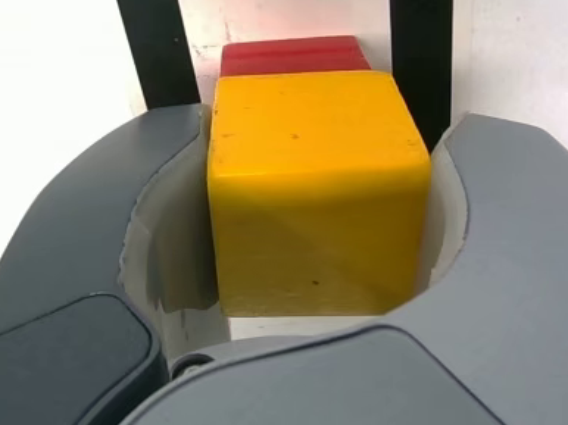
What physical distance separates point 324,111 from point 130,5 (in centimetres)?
8.0

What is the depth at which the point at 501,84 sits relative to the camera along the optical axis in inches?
7.36

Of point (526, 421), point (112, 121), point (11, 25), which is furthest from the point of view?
point (112, 121)

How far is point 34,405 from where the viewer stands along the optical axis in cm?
6.4

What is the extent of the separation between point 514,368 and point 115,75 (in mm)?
148

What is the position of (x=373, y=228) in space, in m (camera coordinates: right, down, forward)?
(0.016, 0.003, 0.110)

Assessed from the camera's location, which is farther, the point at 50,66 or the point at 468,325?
the point at 50,66

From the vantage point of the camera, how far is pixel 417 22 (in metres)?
0.173

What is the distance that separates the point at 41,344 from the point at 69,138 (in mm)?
132

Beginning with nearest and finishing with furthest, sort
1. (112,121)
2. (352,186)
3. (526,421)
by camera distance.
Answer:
(526,421) < (352,186) < (112,121)

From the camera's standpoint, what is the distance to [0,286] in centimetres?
7.8

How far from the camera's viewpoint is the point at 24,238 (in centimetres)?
8.6

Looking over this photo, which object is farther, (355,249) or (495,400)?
(355,249)

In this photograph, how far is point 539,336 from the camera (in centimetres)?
6.8

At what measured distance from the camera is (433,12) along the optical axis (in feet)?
0.562

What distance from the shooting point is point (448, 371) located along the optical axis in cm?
6.4

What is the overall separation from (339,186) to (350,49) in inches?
2.87

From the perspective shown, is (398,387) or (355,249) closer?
(398,387)

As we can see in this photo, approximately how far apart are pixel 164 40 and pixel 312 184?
0.091m

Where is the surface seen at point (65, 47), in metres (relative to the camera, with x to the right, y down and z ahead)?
(-0.068, -0.051, 0.169)

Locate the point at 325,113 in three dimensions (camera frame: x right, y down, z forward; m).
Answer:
(0.009, -0.021, 0.120)

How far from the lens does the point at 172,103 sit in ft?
0.601

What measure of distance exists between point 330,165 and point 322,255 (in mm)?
19
